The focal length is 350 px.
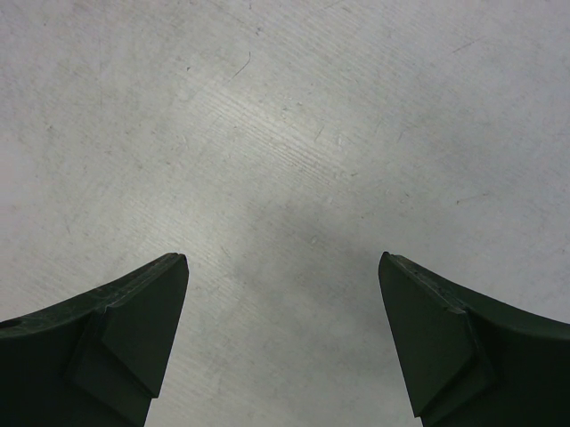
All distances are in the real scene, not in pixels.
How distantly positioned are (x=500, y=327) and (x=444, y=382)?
0.093 ft

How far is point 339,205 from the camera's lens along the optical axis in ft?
0.772

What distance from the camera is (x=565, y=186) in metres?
0.227

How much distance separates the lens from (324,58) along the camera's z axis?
23.2cm

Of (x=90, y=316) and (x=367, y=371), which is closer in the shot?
(x=90, y=316)

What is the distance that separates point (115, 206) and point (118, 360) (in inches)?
7.00

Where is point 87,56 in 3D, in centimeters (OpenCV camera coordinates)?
(-13.6, -10.8, 24.1)

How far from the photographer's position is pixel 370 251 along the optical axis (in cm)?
23.5

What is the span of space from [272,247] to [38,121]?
187 millimetres

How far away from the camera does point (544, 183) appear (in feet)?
0.746

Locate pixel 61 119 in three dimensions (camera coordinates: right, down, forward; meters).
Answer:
(-0.156, -0.065, 0.243)

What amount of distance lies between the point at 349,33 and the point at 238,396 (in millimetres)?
259

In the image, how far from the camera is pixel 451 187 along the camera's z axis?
0.757 feet

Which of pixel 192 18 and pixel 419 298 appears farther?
pixel 192 18

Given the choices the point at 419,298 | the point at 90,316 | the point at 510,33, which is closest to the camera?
the point at 90,316

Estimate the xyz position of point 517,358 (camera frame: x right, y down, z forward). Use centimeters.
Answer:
(4.1, 2.6, 6.1)

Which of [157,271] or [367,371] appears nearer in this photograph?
[157,271]

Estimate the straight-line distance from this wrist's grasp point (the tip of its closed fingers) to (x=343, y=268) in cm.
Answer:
9.9

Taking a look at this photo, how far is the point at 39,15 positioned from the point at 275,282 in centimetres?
24.7

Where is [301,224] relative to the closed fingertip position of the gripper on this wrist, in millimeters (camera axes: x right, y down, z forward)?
(15, -10, 88)

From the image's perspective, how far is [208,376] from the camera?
244mm

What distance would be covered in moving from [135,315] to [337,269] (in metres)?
0.160

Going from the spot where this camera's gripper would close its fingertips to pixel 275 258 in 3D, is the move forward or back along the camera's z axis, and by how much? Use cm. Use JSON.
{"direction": "forward", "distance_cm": 9.0}

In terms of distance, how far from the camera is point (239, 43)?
0.771 ft

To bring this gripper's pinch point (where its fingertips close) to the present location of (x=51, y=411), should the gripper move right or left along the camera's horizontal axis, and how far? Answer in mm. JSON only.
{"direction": "left", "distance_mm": 41}

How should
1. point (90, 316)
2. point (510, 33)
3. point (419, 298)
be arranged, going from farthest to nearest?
1. point (510, 33)
2. point (419, 298)
3. point (90, 316)

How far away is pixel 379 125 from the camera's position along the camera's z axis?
0.761ft
